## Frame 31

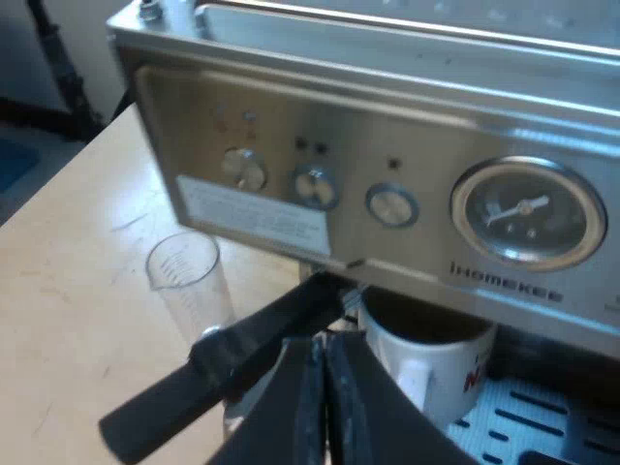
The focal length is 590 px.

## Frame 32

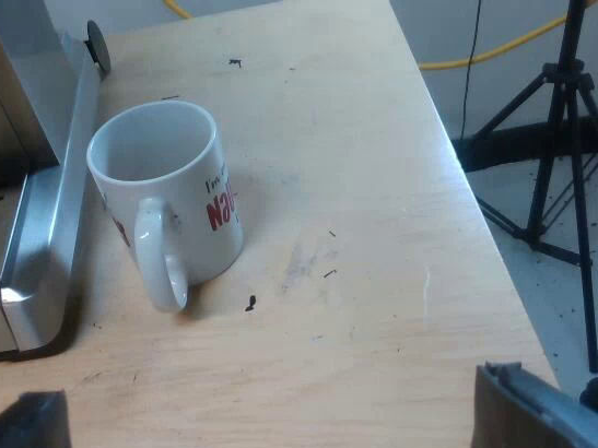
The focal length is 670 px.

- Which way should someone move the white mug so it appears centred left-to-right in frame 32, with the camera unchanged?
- right
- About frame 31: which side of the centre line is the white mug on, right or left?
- right
